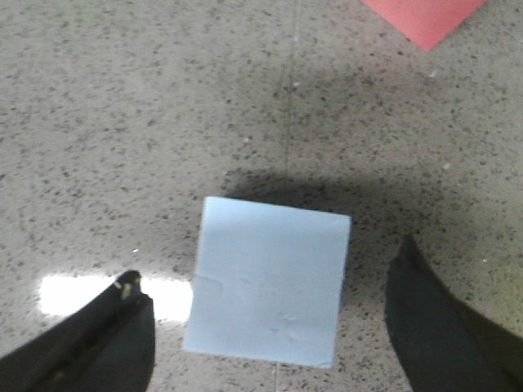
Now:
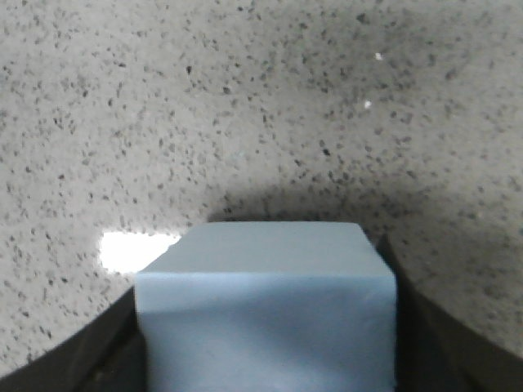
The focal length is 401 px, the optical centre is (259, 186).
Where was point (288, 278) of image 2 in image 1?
out of view
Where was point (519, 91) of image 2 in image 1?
[195, 134]
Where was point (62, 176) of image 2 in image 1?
out of view
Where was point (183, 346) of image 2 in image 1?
out of view
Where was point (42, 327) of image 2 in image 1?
out of view
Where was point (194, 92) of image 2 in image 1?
out of view
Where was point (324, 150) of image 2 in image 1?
[63, 173]
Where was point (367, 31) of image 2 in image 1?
[93, 92]
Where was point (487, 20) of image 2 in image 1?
[173, 87]
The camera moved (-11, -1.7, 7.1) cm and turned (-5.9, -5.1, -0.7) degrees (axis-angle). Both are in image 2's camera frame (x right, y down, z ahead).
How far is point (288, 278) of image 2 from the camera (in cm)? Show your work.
Match in image 1: out of view, so can't triangulate
Depth: about 9.0 cm
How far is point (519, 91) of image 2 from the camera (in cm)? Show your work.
Match in image 1: (195, 134)
Lens distortion: small
With the camera's turn undone = (195, 134) rotated by (5.9, 5.1, 0.7) degrees = (231, 91)
Disparity in x = 231 - 519 = -288 px
Pixels from centre = 231 - 259 = -28 px
Depth = (focal length * move right - pixels from centre * move ahead) / disparity = (401 * (-11) - (-28) * 7.1) / (-288) = (-4411 - (-198.8)) / (-288) = -4212.2 / (-288) = 14.6 cm
